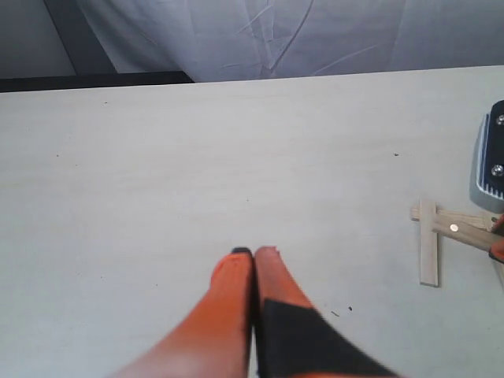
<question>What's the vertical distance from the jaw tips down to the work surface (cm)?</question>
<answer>30.5 centimeters</answer>
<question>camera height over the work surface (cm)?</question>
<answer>41.7 centimeters</answer>
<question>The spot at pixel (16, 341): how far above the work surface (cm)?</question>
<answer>0.0 centimeters</answer>
